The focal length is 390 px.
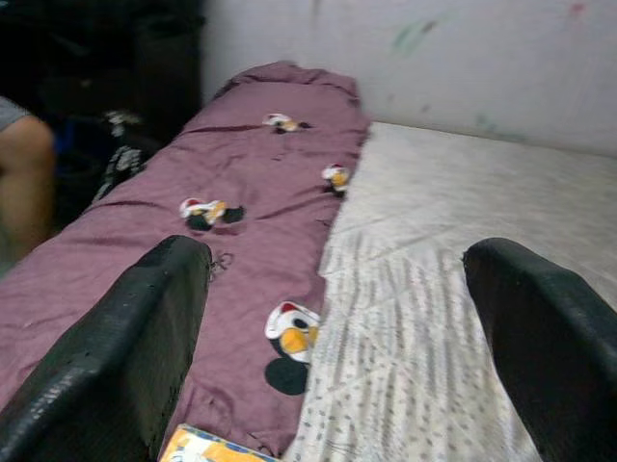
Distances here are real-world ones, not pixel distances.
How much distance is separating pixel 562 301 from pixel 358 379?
0.464m

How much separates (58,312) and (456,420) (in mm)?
514

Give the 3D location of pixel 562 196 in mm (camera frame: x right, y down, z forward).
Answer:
(629, -75, 975)

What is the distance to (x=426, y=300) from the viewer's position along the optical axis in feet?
2.050

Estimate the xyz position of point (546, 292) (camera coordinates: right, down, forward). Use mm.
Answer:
(43, 12, 71)

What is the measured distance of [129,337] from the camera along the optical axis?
6.0 cm

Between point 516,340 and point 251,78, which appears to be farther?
point 251,78

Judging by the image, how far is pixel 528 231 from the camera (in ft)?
2.710

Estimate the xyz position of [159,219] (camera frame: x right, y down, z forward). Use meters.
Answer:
(-0.267, -0.013, 0.712)

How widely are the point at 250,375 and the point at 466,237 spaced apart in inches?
20.64

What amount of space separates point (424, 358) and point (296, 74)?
1006mm

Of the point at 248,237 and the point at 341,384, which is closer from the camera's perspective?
the point at 341,384

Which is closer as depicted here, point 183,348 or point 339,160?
point 183,348

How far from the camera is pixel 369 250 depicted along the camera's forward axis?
28.52 inches

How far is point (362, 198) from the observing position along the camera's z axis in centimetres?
88.2

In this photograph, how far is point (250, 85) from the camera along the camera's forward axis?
1241 millimetres

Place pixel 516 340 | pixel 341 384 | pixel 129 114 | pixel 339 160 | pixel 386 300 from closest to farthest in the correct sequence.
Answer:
pixel 516 340
pixel 341 384
pixel 386 300
pixel 339 160
pixel 129 114

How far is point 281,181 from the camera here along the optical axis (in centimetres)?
85.6

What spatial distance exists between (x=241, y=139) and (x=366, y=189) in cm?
35.2

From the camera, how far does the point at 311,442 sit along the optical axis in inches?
16.80

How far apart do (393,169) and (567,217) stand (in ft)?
1.333

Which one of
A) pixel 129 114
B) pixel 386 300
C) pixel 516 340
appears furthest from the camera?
pixel 129 114

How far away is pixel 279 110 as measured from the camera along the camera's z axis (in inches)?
45.23
